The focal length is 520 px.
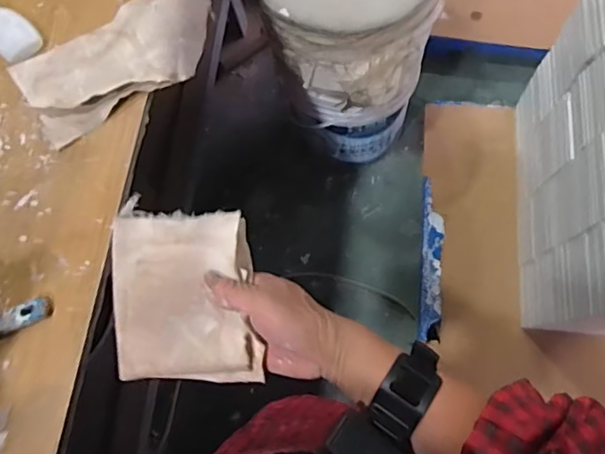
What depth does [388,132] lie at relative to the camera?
46.40 inches

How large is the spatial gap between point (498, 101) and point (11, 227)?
115.6 centimetres

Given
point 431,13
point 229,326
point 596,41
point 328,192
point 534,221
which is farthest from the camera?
point 328,192

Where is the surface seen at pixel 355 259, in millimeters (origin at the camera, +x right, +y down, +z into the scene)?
(132, 75, 1269)

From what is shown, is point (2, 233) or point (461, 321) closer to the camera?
point (2, 233)

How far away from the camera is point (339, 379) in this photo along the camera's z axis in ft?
1.27

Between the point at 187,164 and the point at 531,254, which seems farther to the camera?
the point at 187,164

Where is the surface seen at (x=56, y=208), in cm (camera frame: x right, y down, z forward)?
(-23.1, -2.0, 54.0)

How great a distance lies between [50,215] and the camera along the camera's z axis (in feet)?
1.77

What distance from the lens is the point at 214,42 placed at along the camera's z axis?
1174mm

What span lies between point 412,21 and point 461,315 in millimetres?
597

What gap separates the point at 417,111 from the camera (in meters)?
1.30

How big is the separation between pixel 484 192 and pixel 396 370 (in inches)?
31.85

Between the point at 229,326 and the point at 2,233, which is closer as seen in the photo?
the point at 229,326

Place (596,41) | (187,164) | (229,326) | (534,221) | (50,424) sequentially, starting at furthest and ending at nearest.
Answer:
(187,164)
(534,221)
(596,41)
(50,424)
(229,326)

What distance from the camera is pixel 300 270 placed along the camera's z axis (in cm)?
126.9

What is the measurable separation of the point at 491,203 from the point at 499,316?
0.23 metres

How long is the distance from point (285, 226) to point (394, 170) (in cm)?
30.9

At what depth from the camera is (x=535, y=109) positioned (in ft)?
3.27

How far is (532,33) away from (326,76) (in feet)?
2.21

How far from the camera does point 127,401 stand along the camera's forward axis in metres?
0.97

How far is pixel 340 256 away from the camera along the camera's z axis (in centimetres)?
127.6

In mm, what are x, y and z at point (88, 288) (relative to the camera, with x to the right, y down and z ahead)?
(-191, 53, 517)
